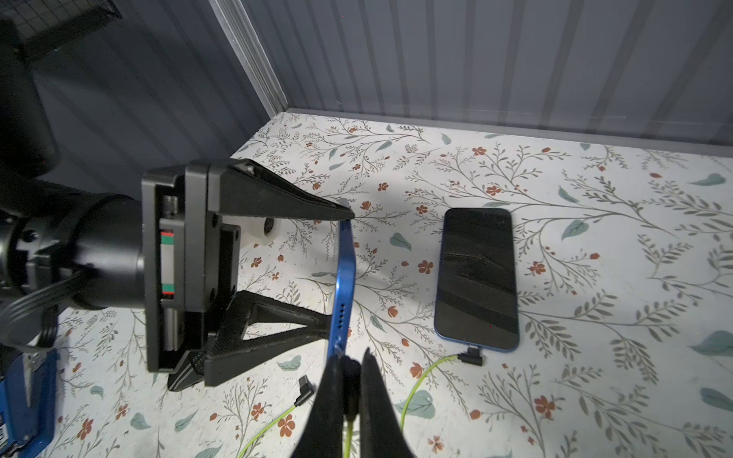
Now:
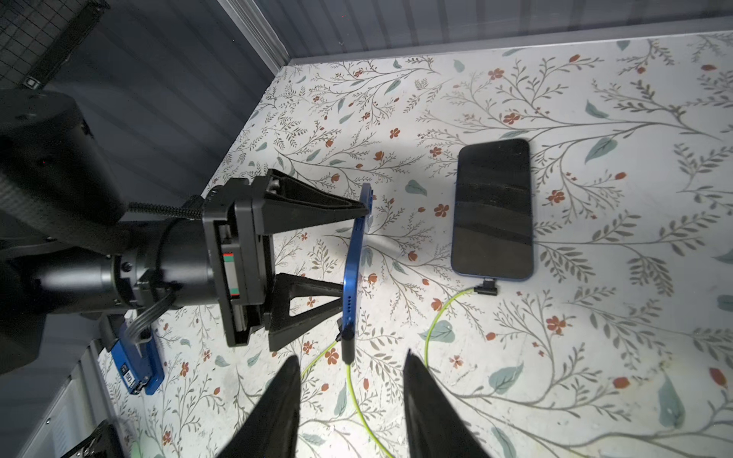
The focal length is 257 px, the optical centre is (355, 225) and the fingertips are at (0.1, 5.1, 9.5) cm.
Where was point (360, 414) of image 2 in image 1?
out of view
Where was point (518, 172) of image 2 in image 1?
[501, 239]
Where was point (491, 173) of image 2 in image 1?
[475, 237]
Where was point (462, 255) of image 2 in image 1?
[446, 317]
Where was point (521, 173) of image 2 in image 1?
[504, 241]
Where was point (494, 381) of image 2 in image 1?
out of view
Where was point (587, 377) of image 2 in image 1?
out of view
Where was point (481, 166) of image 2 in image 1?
[466, 229]
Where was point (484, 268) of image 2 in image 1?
[469, 333]
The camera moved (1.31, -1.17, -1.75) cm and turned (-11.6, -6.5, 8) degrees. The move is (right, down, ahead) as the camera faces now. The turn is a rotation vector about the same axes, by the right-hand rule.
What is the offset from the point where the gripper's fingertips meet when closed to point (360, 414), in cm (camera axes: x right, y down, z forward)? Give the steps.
Same point in image 1: out of view, so can't triangulate
Depth by eye ~ 25.4 cm
Right of the camera ~ 0.5 cm
Down from the camera ~ 17.5 cm
Offset = (right, down, depth) - fingertips = (0.5, 17.5, 25.4) - (0.1, 5.1, 9.5) = (0.4, 12.4, 15.9) cm
Between the fingers? no
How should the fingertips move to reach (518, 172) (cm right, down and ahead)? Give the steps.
Same point in image 1: (501, 239)
Lens distortion: small
Corrected for the turn = (501, 239) rotated by (11.6, 6.5, -8) degrees = (542, 161)
Parallax in x = 542 - 518 = 24 px
Pixels from centre = 542 - 355 = 187 px
Depth = (focal length * move right - pixels from centre * move ahead) / parallax = (257 * 1.31 - 187 * (-1.75)) / 24 = (336.67 - (-327.25)) / 24 = 663.92 / 24 = 27.7 cm
Right of the camera ~ 17.6 cm
Down from the camera ~ -5.3 cm
Offset = (right, down, depth) - fingertips = (17.6, -5.3, 27.7) - (0.1, 5.1, 9.5) = (17.5, -10.4, 18.2) cm
Between the fingers? no
